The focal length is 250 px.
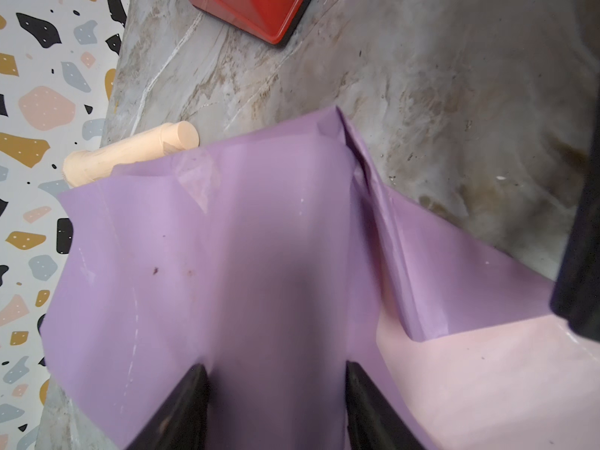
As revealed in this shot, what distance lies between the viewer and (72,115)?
367 mm

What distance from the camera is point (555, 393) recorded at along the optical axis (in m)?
0.101

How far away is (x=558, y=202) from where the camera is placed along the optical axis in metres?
0.110

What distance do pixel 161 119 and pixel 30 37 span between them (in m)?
0.246

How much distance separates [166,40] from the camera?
296 millimetres

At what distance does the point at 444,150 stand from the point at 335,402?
11.9 centimetres

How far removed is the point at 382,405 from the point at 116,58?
1.817ft

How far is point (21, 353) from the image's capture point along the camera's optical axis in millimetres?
348

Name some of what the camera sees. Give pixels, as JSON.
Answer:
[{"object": "paper", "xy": [274, 241]}]

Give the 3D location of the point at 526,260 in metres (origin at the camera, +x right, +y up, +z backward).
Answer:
(0.093, -0.014, -0.112)

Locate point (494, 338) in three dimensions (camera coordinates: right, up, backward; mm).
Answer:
(81, -45, -111)

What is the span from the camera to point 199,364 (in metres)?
0.089

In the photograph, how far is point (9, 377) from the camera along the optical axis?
0.340m

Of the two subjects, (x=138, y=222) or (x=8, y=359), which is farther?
(x=8, y=359)

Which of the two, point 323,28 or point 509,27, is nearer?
point 509,27

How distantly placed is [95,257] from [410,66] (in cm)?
20.1

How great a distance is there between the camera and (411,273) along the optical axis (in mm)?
123

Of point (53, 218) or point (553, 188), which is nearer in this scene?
point (553, 188)
